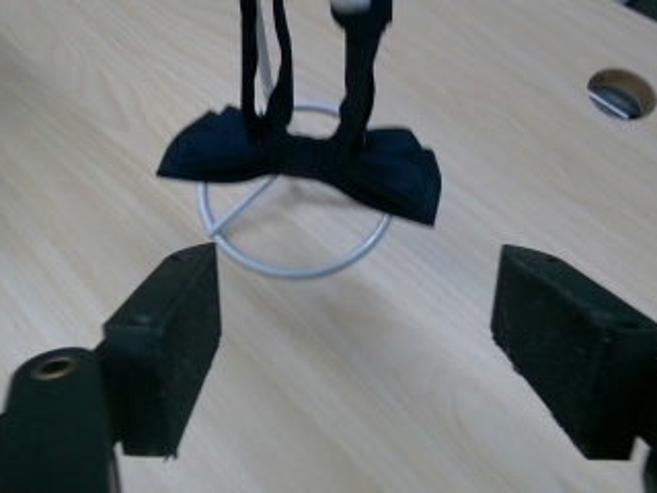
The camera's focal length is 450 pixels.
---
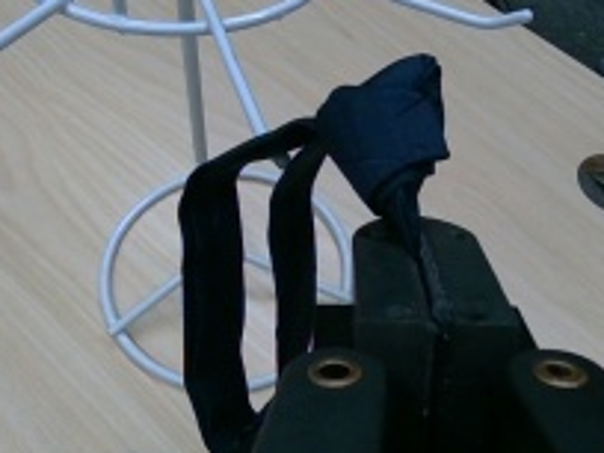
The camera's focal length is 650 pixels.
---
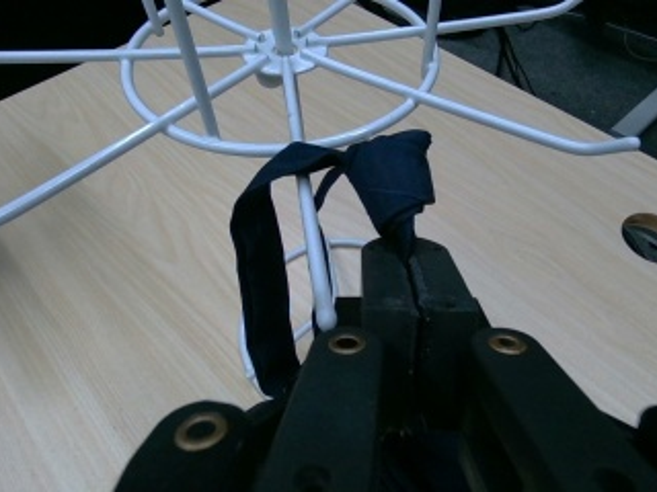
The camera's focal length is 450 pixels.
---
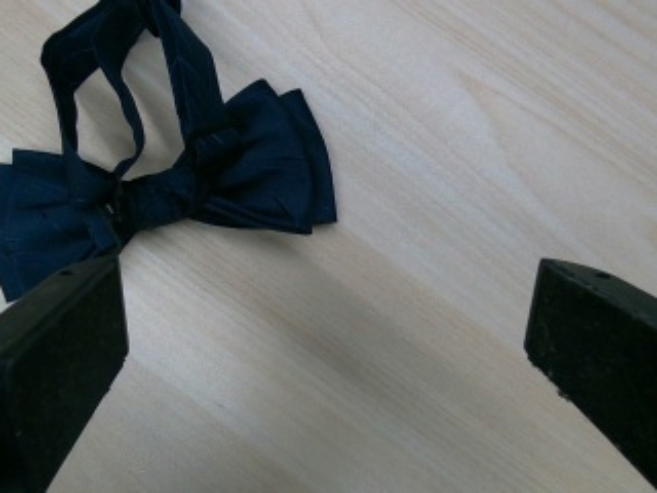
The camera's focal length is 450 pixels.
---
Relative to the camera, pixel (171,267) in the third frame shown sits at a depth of 34.7 cm.
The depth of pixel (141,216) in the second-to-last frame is 37.8 cm.
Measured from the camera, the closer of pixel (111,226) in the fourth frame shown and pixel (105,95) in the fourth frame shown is pixel (111,226) in the fourth frame shown.
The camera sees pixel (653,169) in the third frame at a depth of 36.8 cm.
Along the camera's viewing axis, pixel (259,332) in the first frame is 27.0 cm out.
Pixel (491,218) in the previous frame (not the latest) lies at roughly 35.0 cm from the camera.
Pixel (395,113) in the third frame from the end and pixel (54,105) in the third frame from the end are 36.4 cm apart.
